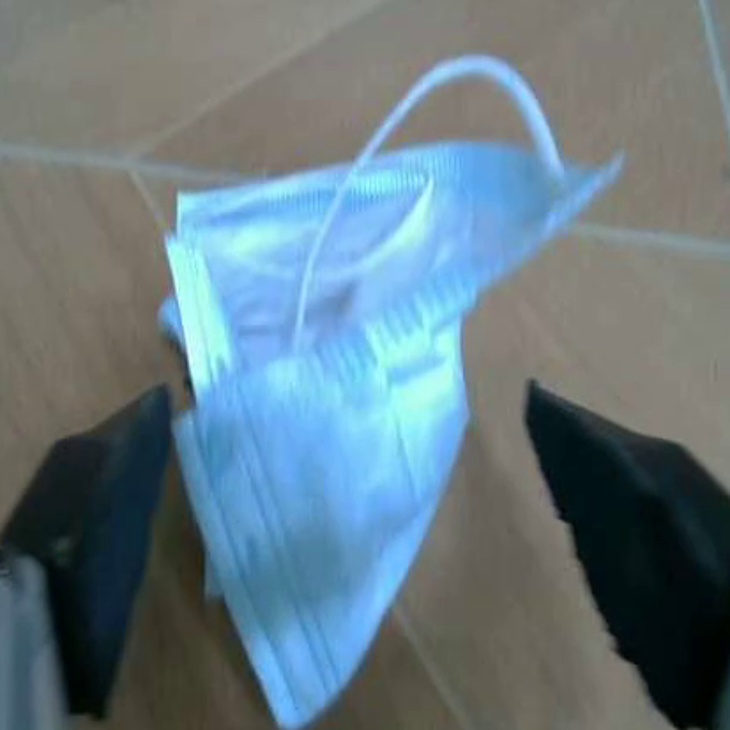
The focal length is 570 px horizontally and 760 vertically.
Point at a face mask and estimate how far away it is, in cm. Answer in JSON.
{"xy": [320, 499], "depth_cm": 12.2}
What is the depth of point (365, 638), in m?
0.13
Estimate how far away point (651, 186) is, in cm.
18.6
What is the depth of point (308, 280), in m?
0.16
